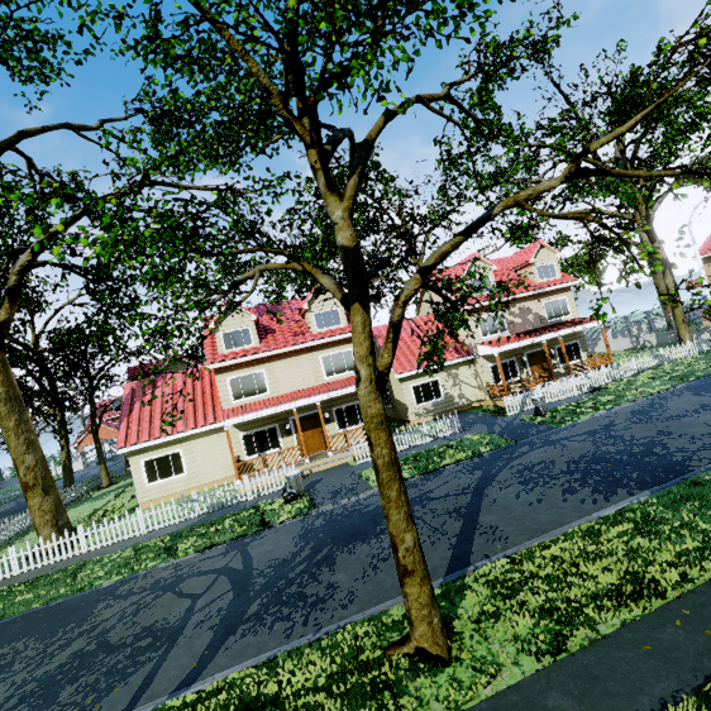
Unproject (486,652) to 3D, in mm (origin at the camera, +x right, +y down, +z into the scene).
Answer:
(1949, 4399, 6081)

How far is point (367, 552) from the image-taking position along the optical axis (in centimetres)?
1044

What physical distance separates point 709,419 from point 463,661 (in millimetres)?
12887

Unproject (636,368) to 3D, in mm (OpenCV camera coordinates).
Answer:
(16425, 780, 23205)

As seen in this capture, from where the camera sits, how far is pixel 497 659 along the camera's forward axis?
5.81 metres

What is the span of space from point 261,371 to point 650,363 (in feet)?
73.9

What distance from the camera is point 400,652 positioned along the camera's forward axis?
650 cm

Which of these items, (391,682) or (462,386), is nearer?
(391,682)

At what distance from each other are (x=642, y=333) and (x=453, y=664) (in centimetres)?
3707

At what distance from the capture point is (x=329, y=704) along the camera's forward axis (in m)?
5.91

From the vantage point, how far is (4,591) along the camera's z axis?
14.3 m

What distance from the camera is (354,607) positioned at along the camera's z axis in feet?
27.1

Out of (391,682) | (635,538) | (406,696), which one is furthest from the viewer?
(635,538)

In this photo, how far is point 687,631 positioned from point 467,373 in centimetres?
2041

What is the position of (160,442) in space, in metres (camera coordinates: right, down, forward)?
(-9.87, 4.38, 20.90)

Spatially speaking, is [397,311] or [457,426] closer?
[397,311]

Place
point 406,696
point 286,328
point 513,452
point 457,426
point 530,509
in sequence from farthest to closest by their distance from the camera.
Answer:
1. point 286,328
2. point 457,426
3. point 513,452
4. point 530,509
5. point 406,696

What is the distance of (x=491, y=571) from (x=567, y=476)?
5.21m

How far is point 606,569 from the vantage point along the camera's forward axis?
7.07 m

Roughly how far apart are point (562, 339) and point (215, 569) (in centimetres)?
2171

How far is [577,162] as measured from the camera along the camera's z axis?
17.9ft

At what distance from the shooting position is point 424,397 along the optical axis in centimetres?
2479

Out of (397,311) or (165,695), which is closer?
(397,311)
